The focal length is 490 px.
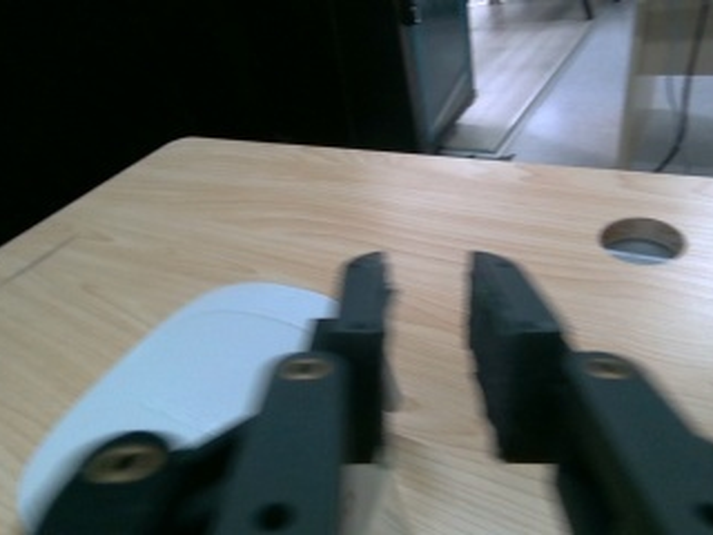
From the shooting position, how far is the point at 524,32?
2.906 metres

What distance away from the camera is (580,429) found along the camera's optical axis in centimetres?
6.4

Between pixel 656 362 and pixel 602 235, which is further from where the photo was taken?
pixel 602 235

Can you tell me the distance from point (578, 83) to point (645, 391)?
2452 millimetres

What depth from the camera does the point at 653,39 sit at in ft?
3.800

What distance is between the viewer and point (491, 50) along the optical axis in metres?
2.768

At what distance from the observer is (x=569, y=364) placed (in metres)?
0.071

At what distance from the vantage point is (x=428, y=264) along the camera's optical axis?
32.9 cm

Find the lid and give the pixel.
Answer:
[197,368]

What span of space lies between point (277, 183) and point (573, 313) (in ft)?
1.014

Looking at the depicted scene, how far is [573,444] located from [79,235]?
1.714 ft

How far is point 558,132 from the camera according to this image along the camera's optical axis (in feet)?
6.016

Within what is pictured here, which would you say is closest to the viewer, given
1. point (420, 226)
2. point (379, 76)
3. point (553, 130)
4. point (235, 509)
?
point (235, 509)

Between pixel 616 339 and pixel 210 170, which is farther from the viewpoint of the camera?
pixel 210 170

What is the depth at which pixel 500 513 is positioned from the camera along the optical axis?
0.194 meters

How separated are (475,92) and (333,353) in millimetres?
2406

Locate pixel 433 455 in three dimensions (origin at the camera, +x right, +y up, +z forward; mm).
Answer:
(36, -87, 221)

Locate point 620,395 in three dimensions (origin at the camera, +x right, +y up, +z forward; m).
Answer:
(0.035, -0.017, 0.062)
